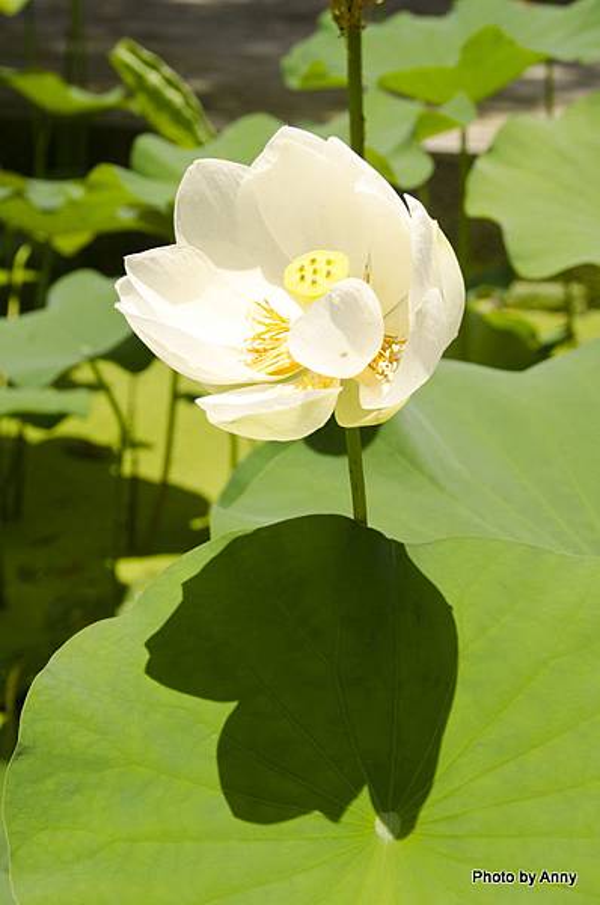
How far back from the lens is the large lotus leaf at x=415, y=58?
~213.8 centimetres.
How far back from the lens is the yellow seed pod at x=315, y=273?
~95.3 centimetres.
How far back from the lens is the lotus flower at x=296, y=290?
~95.1 centimetres.
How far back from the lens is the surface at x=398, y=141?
~189.0 centimetres.
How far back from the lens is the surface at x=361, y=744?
~97.2 centimetres.
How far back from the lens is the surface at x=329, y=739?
~97.3 centimetres.
